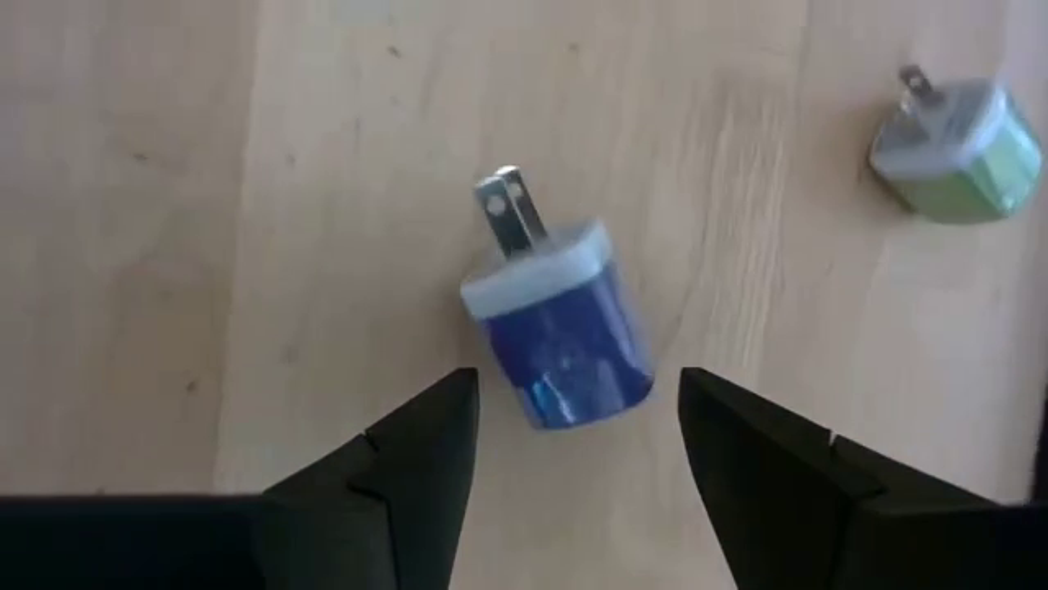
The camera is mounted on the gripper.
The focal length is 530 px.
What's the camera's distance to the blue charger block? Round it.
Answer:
About 10cm
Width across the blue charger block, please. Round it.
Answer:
About 3cm
